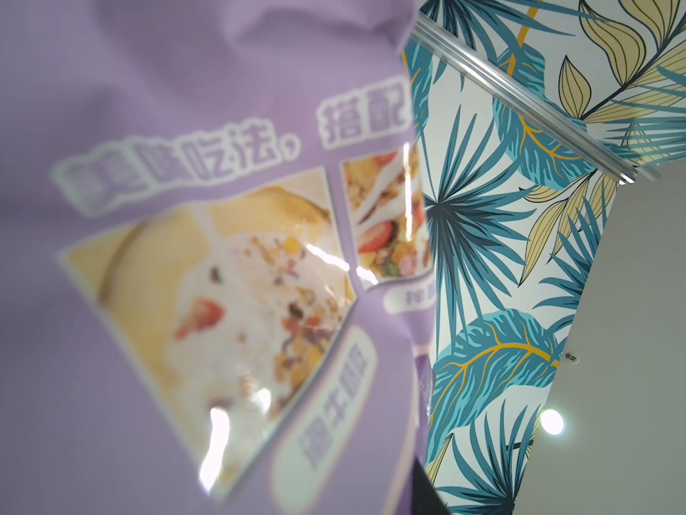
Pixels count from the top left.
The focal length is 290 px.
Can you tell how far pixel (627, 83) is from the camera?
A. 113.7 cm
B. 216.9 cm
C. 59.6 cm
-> C. 59.6 cm
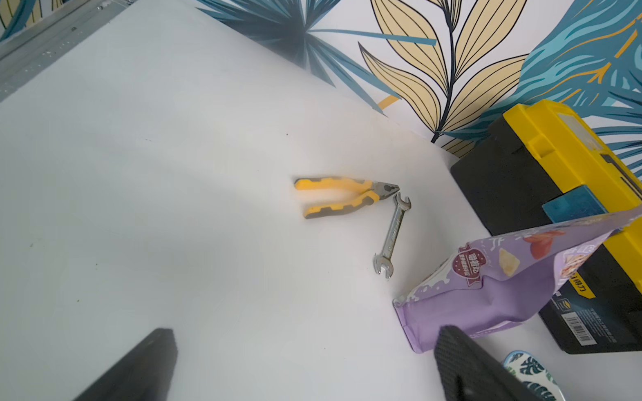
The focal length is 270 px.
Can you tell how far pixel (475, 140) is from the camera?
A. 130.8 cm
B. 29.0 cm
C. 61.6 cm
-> C. 61.6 cm
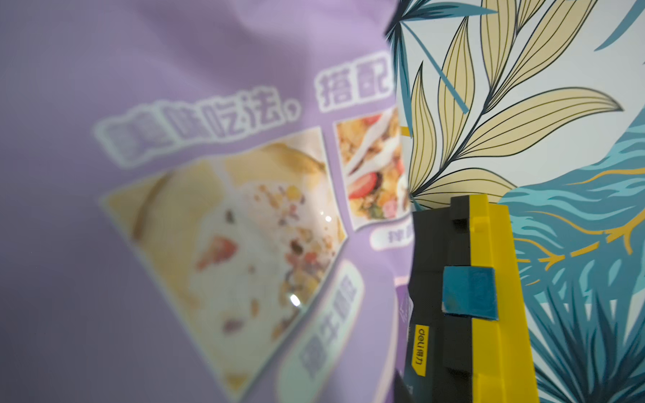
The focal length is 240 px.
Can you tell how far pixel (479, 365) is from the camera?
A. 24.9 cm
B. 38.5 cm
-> A. 24.9 cm
